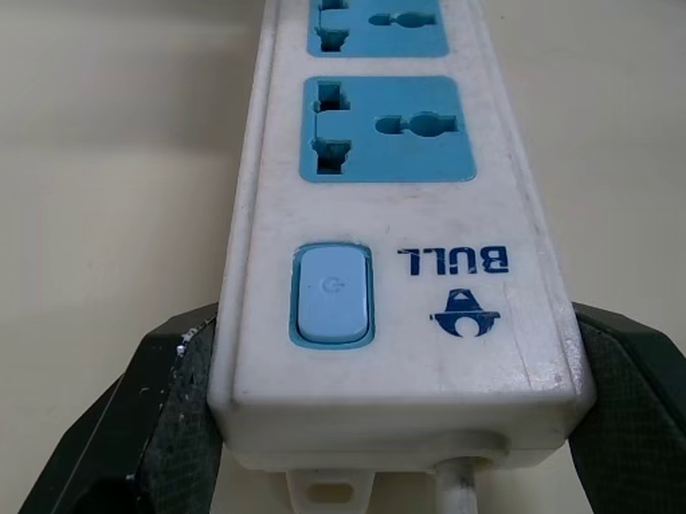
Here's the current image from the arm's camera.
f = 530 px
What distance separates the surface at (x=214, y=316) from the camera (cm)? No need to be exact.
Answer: 8
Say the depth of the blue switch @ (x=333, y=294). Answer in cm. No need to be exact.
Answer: 8
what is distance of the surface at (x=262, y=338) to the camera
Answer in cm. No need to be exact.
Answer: 8
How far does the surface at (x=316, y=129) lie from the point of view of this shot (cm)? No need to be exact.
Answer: 11
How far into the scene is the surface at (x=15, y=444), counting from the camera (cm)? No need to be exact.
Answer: 9
